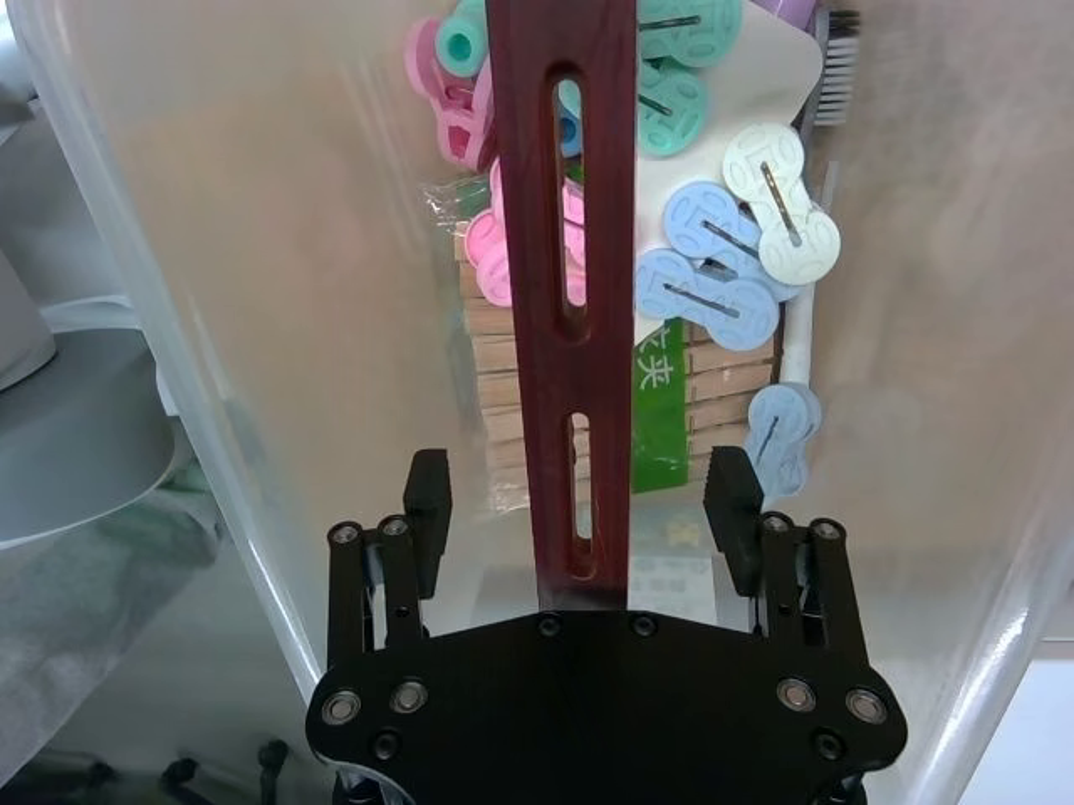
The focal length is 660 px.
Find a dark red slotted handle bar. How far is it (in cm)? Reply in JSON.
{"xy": [542, 41], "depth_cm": 7.9}
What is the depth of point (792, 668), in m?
0.114
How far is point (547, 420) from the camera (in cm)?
10.8
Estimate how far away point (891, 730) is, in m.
0.104
